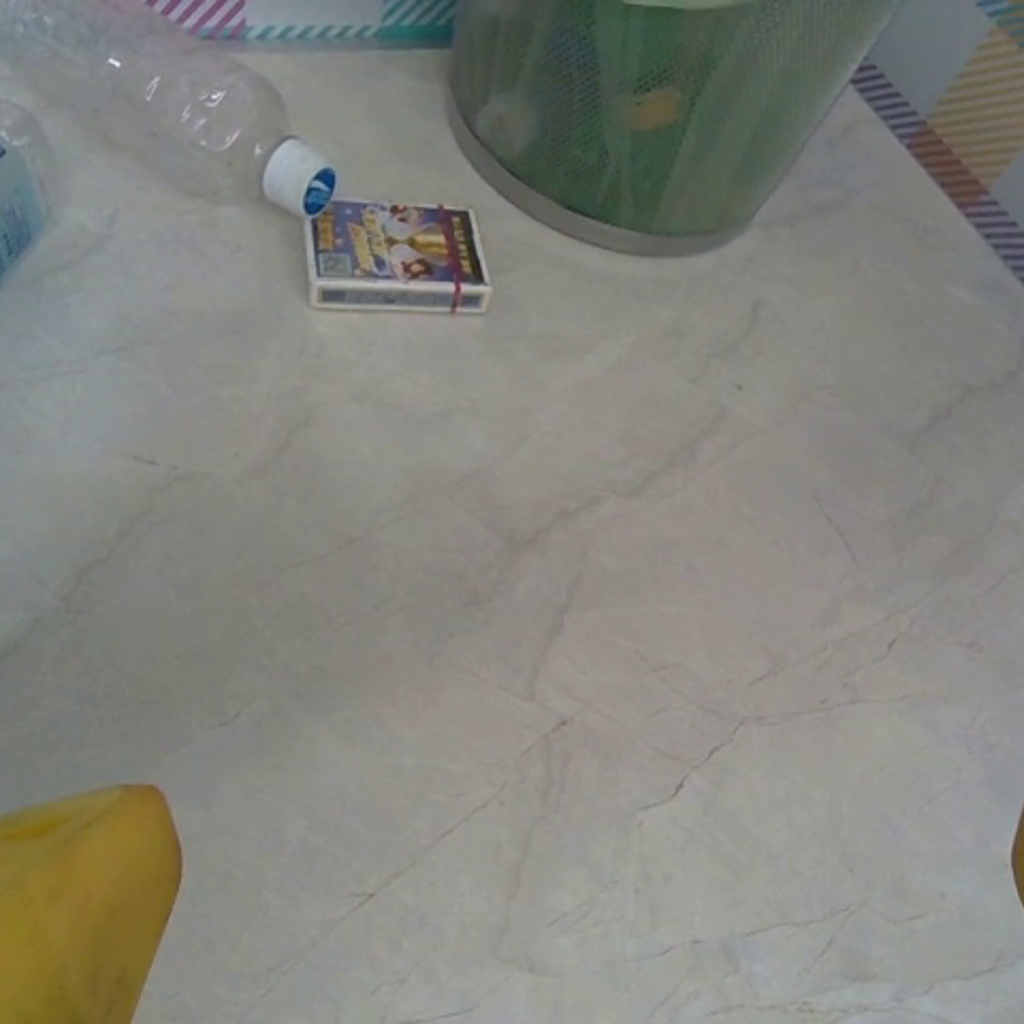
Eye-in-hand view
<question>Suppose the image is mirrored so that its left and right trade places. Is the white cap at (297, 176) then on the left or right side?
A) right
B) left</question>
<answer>A</answer>
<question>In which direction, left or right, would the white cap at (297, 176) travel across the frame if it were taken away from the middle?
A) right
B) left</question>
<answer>B</answer>
